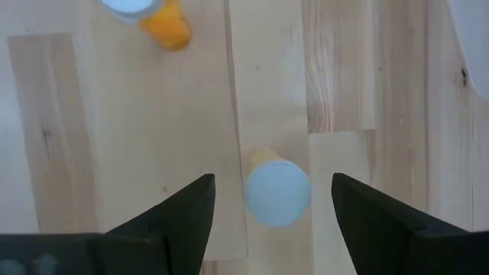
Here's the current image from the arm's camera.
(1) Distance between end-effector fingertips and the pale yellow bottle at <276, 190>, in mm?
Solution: 14
